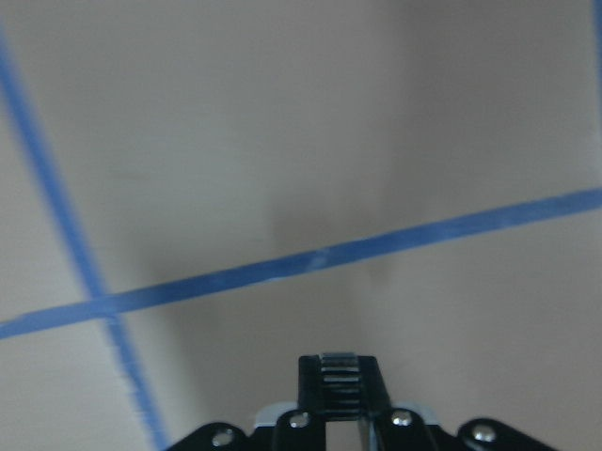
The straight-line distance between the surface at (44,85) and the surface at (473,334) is 22.3 cm.
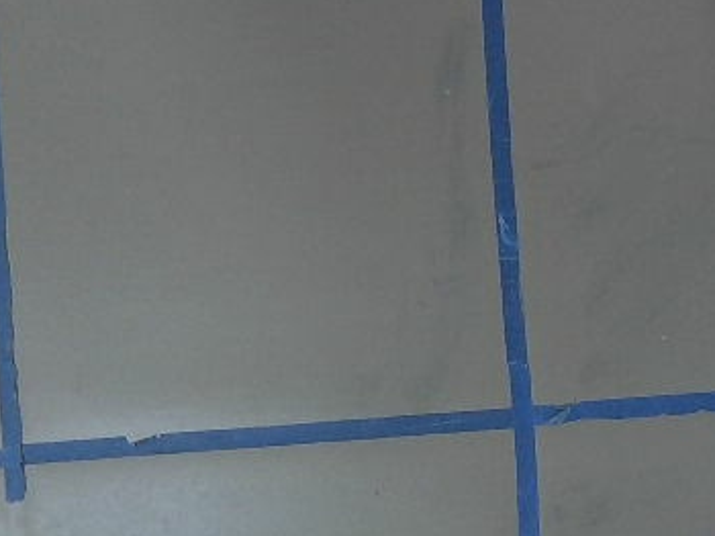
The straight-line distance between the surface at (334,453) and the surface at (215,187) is 14.0 cm.
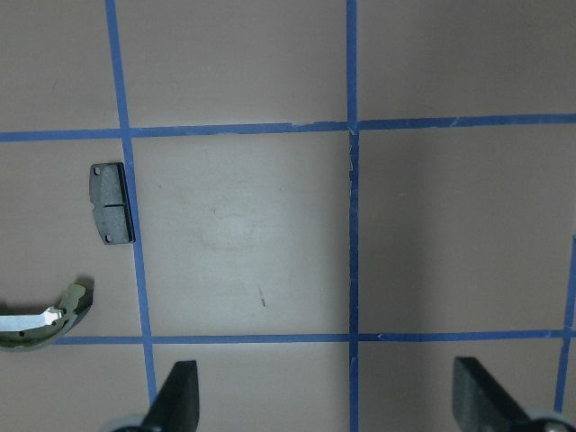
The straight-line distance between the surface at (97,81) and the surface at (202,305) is 26.5 cm.
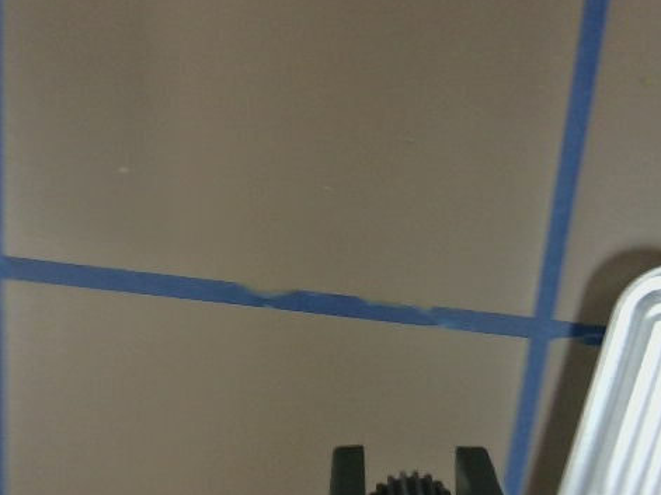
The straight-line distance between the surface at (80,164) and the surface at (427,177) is 14.2 cm.
